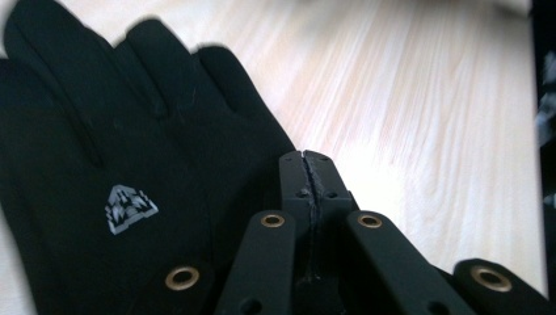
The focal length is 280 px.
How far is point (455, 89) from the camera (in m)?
0.198
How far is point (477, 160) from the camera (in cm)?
17.5
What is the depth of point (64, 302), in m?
0.078
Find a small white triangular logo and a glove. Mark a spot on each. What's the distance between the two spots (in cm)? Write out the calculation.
Small white triangular logo: pixel (130, 206), depth ≈ 9.3 cm
Glove: pixel (146, 141), depth ≈ 10.9 cm
Offset across the image ≈ 2.3 cm
Depth offset = 10.9 - 9.3 = 1.6 cm
Total distance = √(offset across the image² + depth offset²) = √(2.3² + 1.6²) = 2.8 cm
